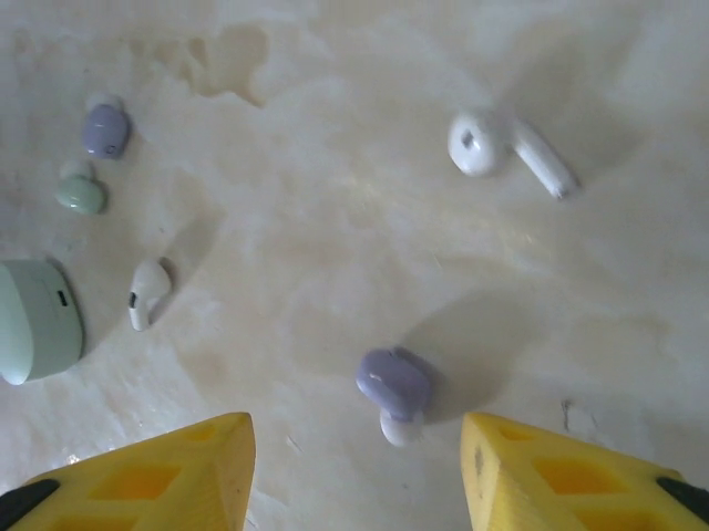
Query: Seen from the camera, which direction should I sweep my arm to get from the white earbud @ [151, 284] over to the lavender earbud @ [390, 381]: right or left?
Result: right
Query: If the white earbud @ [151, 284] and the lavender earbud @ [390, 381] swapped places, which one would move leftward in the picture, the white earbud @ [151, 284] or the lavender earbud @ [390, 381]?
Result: the lavender earbud
